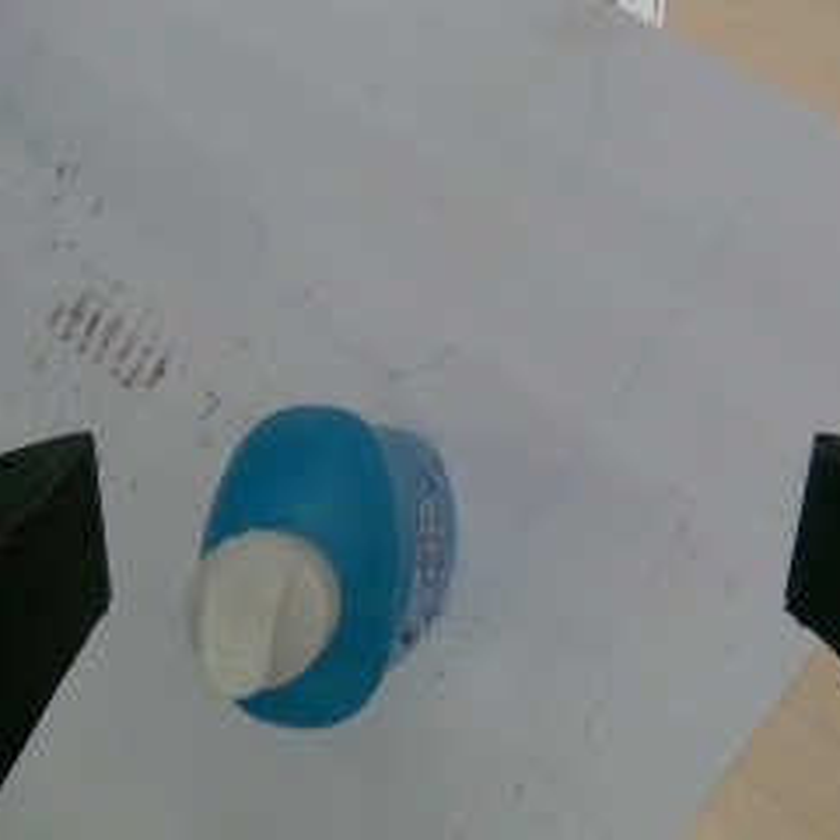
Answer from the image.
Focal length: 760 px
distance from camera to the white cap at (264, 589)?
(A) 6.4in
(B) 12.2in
A
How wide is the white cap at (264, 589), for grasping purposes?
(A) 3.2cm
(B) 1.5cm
A
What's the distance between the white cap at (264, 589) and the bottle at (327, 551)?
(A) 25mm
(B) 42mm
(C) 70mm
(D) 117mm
A
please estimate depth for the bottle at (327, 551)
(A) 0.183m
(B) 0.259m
A
